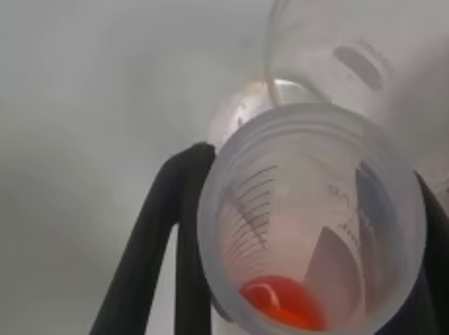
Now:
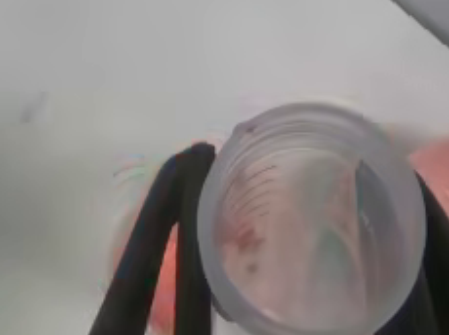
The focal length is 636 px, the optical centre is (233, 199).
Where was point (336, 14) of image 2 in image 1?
out of view
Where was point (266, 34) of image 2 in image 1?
out of view
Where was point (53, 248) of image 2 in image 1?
[128, 98]
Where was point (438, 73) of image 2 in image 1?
out of view
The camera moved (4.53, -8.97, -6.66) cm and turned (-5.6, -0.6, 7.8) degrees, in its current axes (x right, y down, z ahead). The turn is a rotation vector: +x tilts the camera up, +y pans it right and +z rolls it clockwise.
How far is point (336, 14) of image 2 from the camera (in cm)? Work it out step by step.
Match in image 1: out of view, so can't triangulate
Depth by eye ≈ 39.1 cm
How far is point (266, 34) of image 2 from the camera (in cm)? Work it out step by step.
Match in image 1: out of view, so can't triangulate
Depth by eye ≈ 37.9 cm
